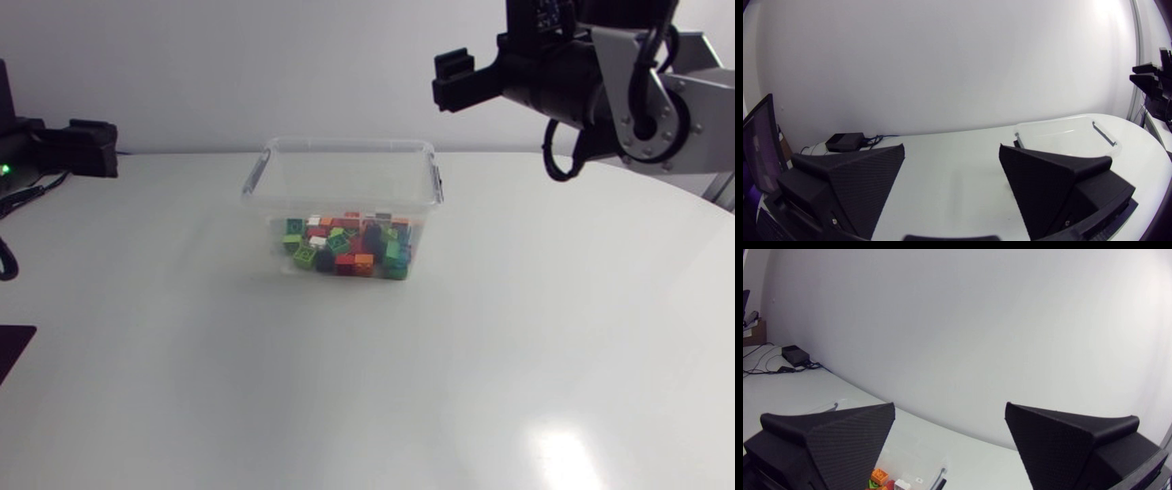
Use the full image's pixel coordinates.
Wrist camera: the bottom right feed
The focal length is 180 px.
Tell me the distance between the surface at <1025, 256> and the surface at <967, 434>. [centimetres] Just the number. Answer: 64.2
Tell me the distance between the surface at <804, 412> and the surface at <1060, 254>. [centimetres] Just the number. Answer: 101.2
Tell me the distance between the surface at <1067, 333> and the surface at <1068, 250>. [centimetres] Just the number. Answer: 27.4
